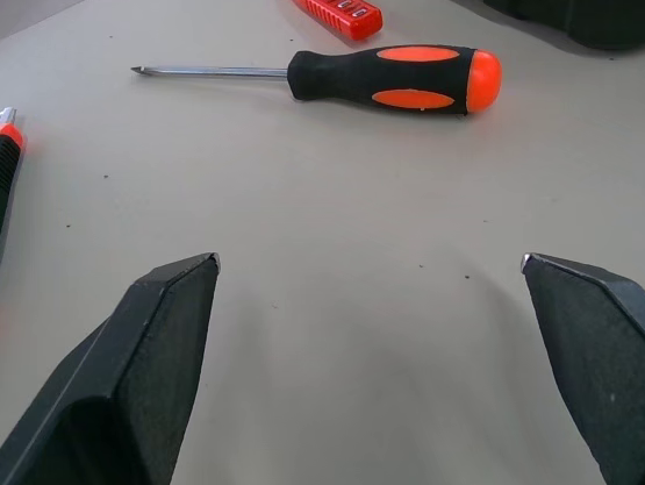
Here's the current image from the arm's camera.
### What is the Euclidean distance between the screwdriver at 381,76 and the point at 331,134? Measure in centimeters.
2.9 centimeters.

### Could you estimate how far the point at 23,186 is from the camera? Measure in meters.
0.202 meters.

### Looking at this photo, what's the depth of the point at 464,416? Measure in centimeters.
10.6 centimeters.

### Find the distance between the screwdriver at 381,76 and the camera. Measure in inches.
6.7 inches.

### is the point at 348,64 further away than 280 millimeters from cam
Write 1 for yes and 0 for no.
0

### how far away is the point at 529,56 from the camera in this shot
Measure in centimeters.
18.3 centimeters.

